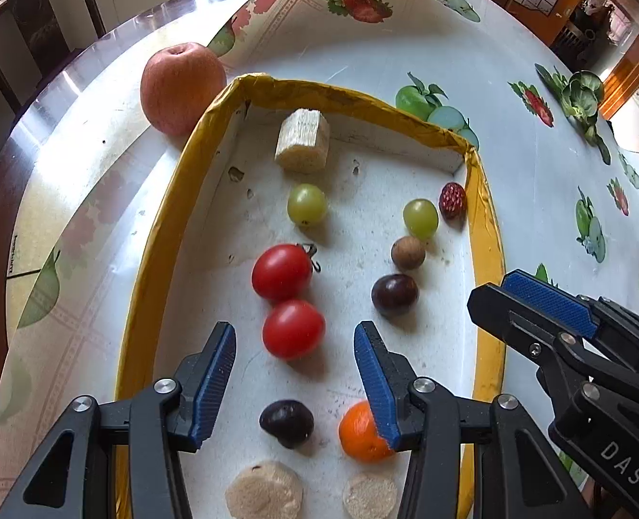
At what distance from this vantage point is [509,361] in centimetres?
18.3

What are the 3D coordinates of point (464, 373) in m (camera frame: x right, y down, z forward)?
(0.097, 0.075, 0.168)

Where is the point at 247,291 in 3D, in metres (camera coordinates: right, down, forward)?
(-0.041, 0.019, 0.164)

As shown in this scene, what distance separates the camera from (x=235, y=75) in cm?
22.3

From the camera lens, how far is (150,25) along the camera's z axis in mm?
300

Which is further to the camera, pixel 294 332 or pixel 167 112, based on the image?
pixel 167 112

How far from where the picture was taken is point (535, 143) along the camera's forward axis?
0.828ft

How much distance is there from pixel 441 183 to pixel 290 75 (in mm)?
162

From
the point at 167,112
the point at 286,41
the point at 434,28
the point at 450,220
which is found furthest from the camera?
the point at 434,28

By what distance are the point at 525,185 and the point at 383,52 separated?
0.648 feet

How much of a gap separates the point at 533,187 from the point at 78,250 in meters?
0.397

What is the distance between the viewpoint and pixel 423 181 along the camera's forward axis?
0.215 meters

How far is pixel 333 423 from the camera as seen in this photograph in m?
0.148

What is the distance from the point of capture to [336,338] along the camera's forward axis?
0.542 ft

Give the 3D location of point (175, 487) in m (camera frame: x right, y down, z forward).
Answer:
(-0.028, 0.048, 0.042)

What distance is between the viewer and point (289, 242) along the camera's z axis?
0.179 metres

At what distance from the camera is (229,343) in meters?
0.105

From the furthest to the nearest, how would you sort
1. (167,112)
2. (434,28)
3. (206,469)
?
(434,28) → (167,112) → (206,469)

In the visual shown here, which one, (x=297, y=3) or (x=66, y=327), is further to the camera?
(x=297, y=3)

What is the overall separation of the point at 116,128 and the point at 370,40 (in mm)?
278

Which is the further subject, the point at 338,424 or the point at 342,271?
the point at 342,271

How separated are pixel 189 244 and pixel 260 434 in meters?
0.114

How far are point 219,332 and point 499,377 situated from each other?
150 mm
